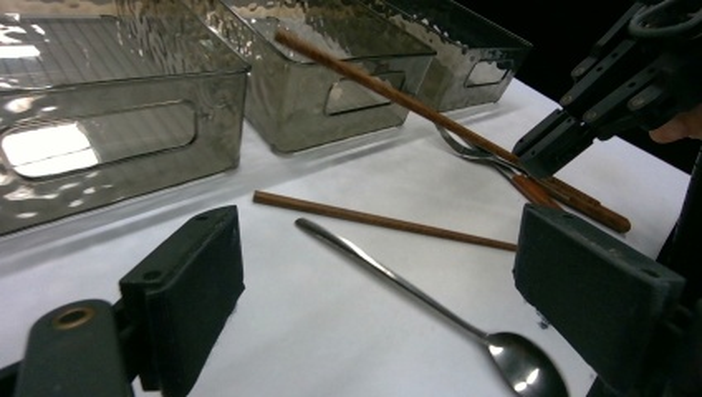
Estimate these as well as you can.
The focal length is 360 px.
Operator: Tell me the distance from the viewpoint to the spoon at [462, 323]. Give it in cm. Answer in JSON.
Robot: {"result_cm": 20.4}
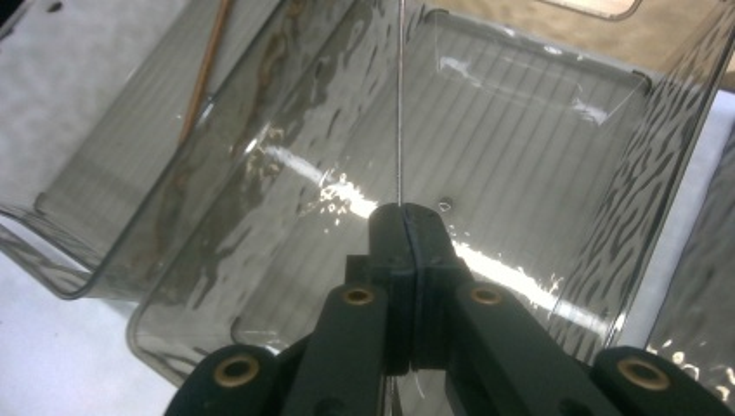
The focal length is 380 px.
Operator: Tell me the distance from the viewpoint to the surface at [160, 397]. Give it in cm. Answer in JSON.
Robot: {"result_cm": 21.1}
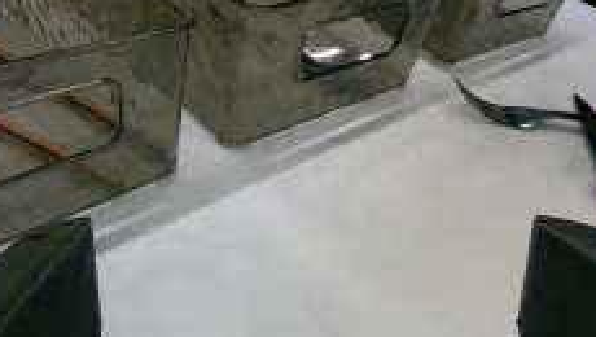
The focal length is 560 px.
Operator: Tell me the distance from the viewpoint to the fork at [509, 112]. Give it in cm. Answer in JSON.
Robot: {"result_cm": 36.6}
